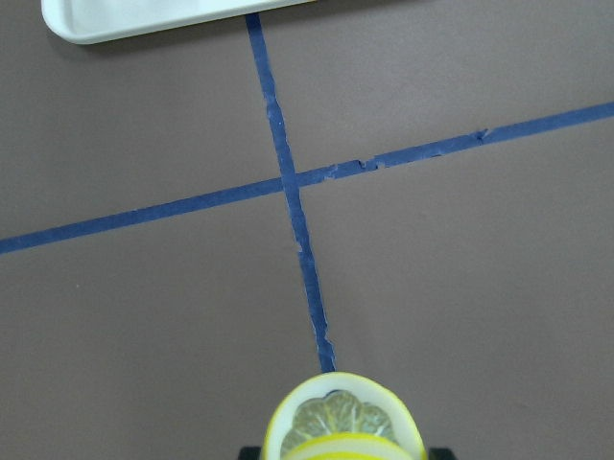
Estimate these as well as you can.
Operator: In this photo, does point x=371, y=268 lie less than 21 centimetres from the point the shot was taken from? (yes/no)
Robot: no
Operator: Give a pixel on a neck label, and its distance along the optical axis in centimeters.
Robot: I can't tell, because I don't see any neck label.
Operator: Tell me how far into the scene point x=136, y=310 sits, measured from the camera. A rough figure will do.
Robot: Depth: 29 centimetres.
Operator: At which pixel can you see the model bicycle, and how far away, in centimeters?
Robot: I don't see the model bicycle anywhere in the frame.
